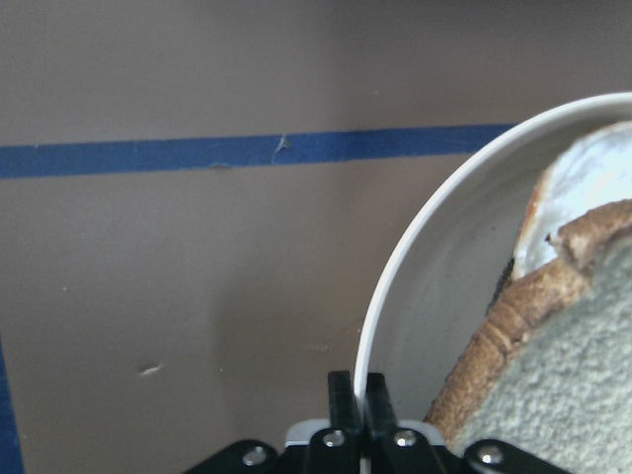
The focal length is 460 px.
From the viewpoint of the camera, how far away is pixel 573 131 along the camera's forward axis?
15.4 centimetres

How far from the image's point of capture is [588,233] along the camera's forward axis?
5.53 inches

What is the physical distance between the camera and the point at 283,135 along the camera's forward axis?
158 mm

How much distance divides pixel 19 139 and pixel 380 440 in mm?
141

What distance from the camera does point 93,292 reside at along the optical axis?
156 mm

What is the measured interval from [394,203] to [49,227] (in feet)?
0.389

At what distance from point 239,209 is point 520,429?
0.395 ft

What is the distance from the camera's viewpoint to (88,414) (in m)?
0.163

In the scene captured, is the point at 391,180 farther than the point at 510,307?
Yes

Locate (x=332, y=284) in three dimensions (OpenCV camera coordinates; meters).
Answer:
(0.004, 0.018, 0.170)

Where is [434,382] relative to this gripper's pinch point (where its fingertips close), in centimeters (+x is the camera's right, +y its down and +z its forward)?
(2.9, -0.6, 0.4)

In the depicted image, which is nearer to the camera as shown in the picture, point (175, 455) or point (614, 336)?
point (614, 336)

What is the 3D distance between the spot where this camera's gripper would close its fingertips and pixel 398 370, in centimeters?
1.9

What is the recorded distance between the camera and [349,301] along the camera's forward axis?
173 millimetres

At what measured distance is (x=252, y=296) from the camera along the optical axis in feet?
0.544

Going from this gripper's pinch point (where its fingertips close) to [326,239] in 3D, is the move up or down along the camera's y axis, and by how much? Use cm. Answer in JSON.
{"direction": "up", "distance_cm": 5.7}

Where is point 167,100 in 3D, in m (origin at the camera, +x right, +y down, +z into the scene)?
(-0.050, -0.045, 0.150)

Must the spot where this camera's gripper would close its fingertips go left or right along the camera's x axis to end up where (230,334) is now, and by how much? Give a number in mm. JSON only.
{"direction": "left", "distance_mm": 45}

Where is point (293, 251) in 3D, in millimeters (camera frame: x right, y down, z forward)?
(-10, 6, 166)

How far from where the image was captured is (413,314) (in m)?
0.164

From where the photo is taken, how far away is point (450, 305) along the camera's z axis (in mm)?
164

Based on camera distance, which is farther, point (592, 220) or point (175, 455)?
point (175, 455)

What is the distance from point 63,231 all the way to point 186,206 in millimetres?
40

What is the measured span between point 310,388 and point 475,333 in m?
0.066

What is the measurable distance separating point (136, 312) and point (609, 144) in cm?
17.0
